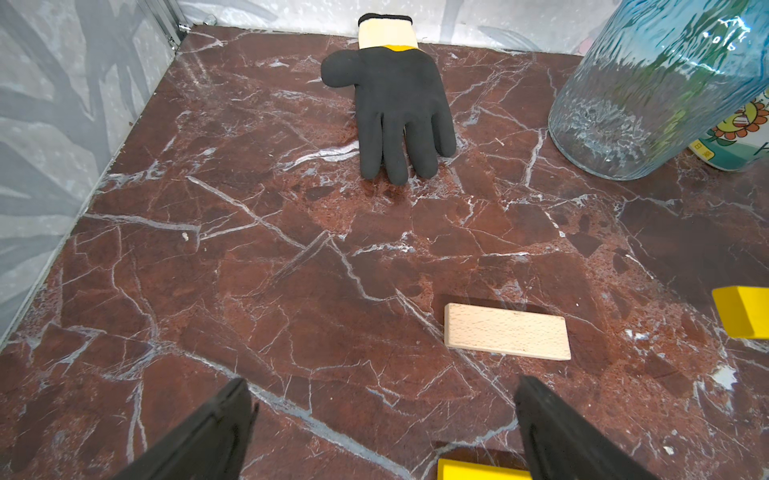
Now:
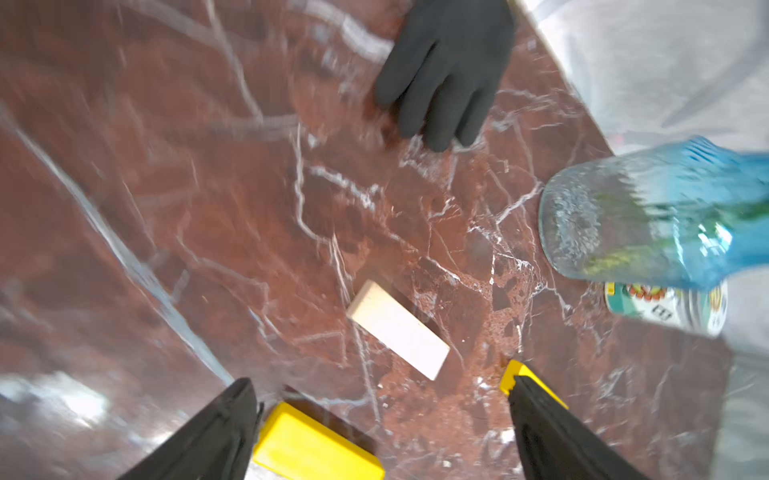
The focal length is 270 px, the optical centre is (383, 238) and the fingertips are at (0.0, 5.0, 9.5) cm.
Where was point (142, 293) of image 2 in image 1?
[289, 419]
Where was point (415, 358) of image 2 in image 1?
[539, 349]
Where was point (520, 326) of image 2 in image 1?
[629, 254]
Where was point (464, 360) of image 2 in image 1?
[594, 322]
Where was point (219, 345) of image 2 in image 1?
[360, 432]
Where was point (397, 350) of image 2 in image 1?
[515, 352]
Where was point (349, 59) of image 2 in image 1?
[336, 171]
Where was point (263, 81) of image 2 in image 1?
[293, 225]
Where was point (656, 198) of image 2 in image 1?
[651, 53]
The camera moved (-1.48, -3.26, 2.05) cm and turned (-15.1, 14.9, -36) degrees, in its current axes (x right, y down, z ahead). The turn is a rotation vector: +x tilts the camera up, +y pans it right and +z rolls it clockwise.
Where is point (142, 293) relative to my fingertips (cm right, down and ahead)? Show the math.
Match in image 1: (289, 419)
Lens distortion: small, but non-square pixels can throw off triangulation
Depth by eye ≈ 15.2 cm
Right of the camera ≈ -13.6 cm
Down from the camera ≈ 2.9 cm
Offset = (right, down, depth) - fingertips = (-13.6, 2.9, 15.2) - (0.0, 5.0, 9.5) = (-13.6, -2.1, 5.7) cm
Between the fingers? no
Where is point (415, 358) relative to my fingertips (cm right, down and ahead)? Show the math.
Match in image 1: (539, 349)
Lens distortion: small
Without the rotation = (539, 349) rotated by (15.1, -14.9, 36) degrees = (393, 310)
Disparity in y = 310 - 358 = -48 px
Pixels from centre = 310 - 238 = 72 px
Depth = (focal length * move down - pixels from centre * move ahead) / disparity = (270 * (-3.26) - 72 * 2.05) / (-48) = (-880.2 - 147.6) / (-48) = -1027.8 / (-48) = 21.4 cm
Right of the camera ≈ 2.6 cm
Down from the camera ≈ 9.0 cm
Offset = (right, down, depth) - fingertips = (2.6, 9.0, 21.4) - (0.0, 5.0, 9.5) = (2.6, 4.0, 11.9) cm
Between the fingers? no
